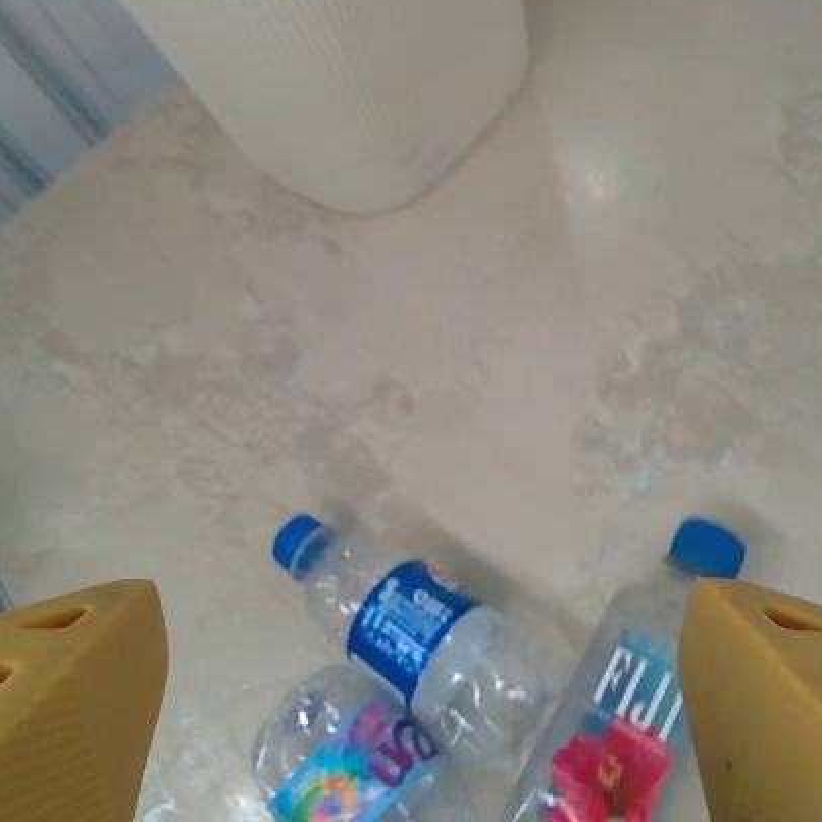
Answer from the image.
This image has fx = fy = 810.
1. If a robot misplaced the blue-labelled bottle at (443, 627) onto the Fiji bottle at (627, 731)'s location, which direction in the image fixes it, left or right?
left
2. Drag the Fiji bottle at (627, 731) horizontally toward the nearest side edge of the frame. Which of its sides is at the front, right or left?
right
